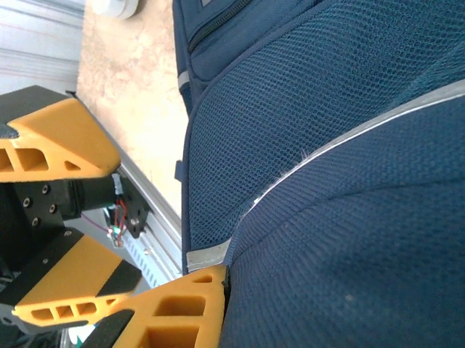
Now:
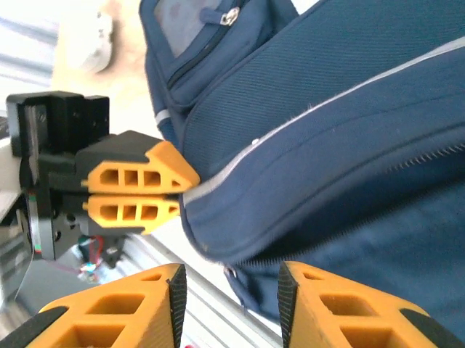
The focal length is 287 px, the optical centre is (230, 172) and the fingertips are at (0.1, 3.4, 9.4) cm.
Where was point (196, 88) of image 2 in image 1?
[220, 60]
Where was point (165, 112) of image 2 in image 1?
[187, 74]
